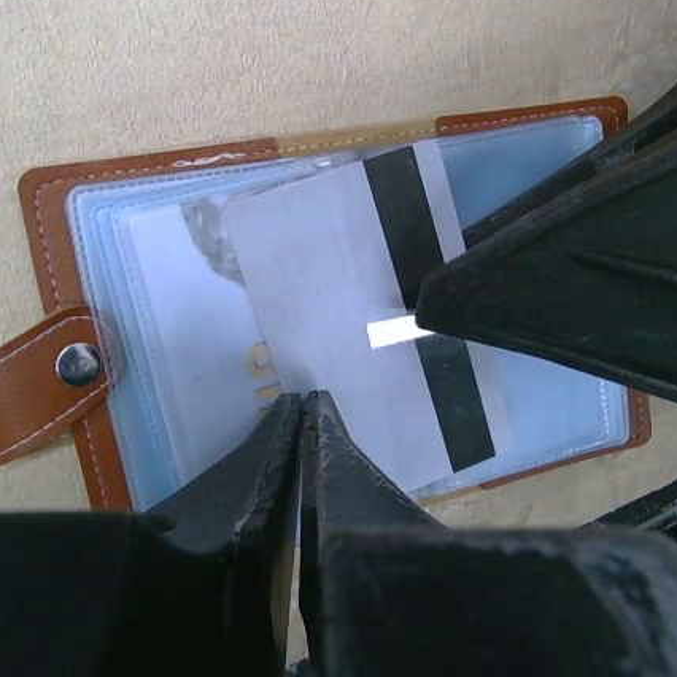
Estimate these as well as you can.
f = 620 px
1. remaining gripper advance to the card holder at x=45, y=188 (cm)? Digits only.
3
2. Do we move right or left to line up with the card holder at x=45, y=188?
left
